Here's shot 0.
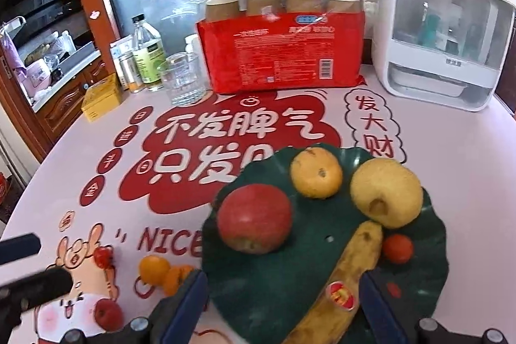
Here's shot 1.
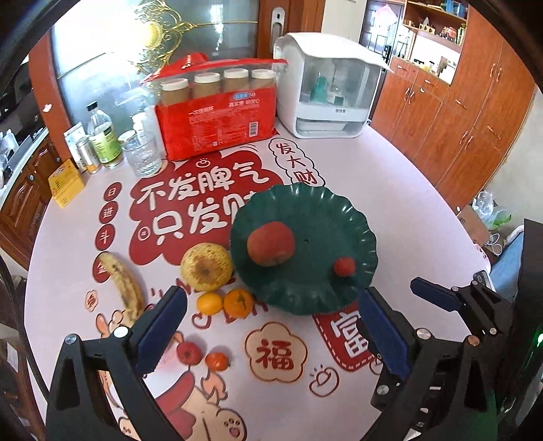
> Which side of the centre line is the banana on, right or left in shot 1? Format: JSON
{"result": "left"}
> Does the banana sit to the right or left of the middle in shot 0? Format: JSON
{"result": "right"}
